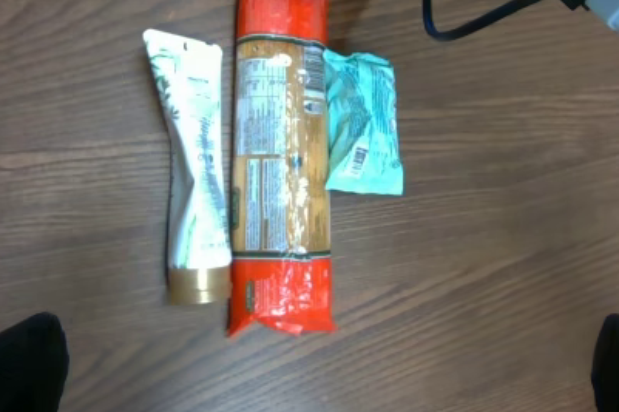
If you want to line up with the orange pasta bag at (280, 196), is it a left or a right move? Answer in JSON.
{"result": "left"}
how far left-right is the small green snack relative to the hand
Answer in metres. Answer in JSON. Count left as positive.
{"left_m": -0.039}
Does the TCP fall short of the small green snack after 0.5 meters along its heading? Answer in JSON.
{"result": false}
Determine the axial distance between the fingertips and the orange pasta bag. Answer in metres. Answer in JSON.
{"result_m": 0.282}
